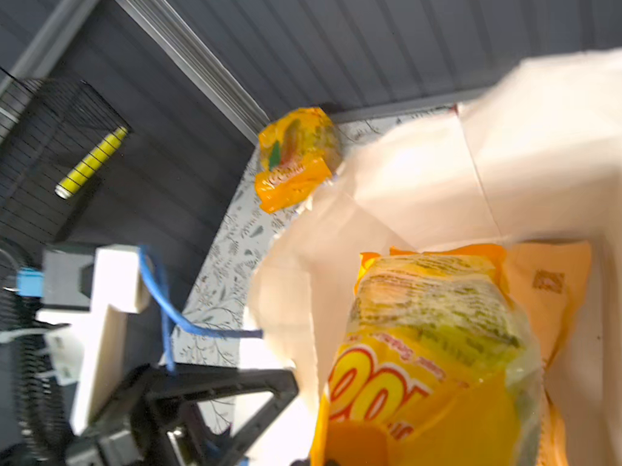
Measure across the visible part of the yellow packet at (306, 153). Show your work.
Actual size ≈ 13.7 cm
Edge pixels: (260, 168), (338, 143)
Size in pixels = sqrt((338 - 260)^2 + (168 - 143)^2) = 82 px
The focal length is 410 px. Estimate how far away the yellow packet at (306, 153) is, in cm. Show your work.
Distance = focal length * actual size / size in pixels = 410 * 13.7 / 82 = 68.5 cm
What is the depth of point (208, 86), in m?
0.781
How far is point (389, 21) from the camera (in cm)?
56.7
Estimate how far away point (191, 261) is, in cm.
80.3
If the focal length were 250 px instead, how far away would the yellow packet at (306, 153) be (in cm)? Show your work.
Distance = focal length * actual size / size in pixels = 250 * 13.7 / 82 = 41.8 cm
